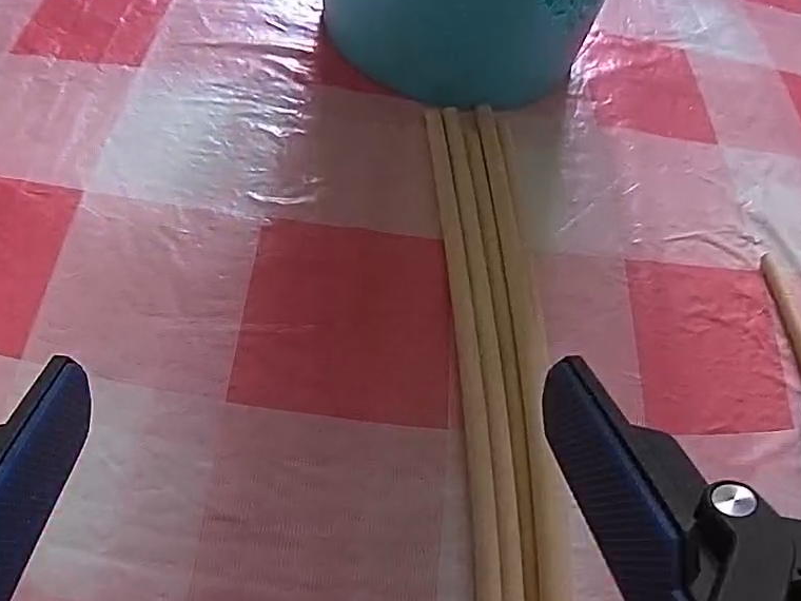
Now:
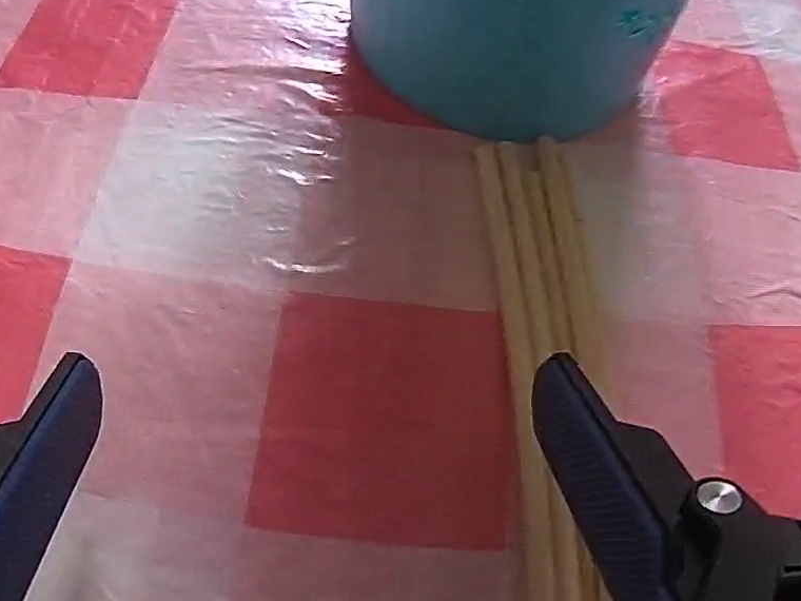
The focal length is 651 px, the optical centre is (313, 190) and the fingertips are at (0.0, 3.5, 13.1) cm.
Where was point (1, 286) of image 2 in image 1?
[22, 211]
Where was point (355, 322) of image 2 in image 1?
[322, 242]
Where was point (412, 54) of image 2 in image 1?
[371, 31]
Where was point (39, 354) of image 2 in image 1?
[54, 265]
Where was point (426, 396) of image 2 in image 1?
[380, 302]
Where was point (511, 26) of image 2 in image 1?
[453, 7]
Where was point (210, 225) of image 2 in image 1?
[201, 166]
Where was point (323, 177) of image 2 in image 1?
[296, 131]
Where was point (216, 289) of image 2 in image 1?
[206, 215]
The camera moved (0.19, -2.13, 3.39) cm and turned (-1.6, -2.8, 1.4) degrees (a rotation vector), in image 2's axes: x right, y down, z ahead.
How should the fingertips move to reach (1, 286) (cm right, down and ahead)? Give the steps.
Same point in image 1: (22, 211)
Lens distortion: large, but it has little effect on this depth
With the camera's turn undone = (22, 211) rotated by (1.6, 2.8, -1.4) degrees = (60, 199)
Shift in y = 199 - 286 = -87 px
Pixels from centre = 199 - 190 = 9 px
Depth = (focal length × move down - pixels from centre × move ahead) / shift = (651 × (-2.13) - 9 × 3.39) / (-87) = (-1386.63 - 30.51) / (-87) = -1417.14 / (-87) = 16.3 cm
Right of the camera ≈ -8.6 cm
Down from the camera ≈ 2.6 cm
From the fingertips = (right, down, depth) - fingertips = (-8.6, 2.6, 16.3) - (0.0, 3.5, 13.1) = (-8.6, -0.9, 3.2) cm
Between the fingers? no
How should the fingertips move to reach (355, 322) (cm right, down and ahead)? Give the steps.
Same point in image 1: (322, 242)
Lens distortion: small
With the camera's turn undone = (322, 242) rotated by (1.6, 2.8, -1.4) degrees = (355, 223)
Shift in y = 223 - 322 = -99 px
Pixels from centre = 223 - 190 = 33 px
Depth = (focal length × move down - pixels from centre × move ahead) / shift = (651 × (-2.13) - 33 × 3.39) / (-99) = (-1386.63 - 111.87) / (-99) = -1498.5 / (-99) = 15.1 cm
Right of the camera = (x - centre x) × depth / focal length = (355 - 313) × 15.1 / 651 = 1.0 cm
Down from the camera = (y - centre y) × depth / focal length = (322 - 190) × 15.1 / 651 = 3.1 cm
From the fingertips = (right, down, depth) - fingertips = (1.0, 3.1, 15.1) - (0.0, 3.5, 13.1) = (1.0, -0.4, 2.0) cm
Between the fingers? no
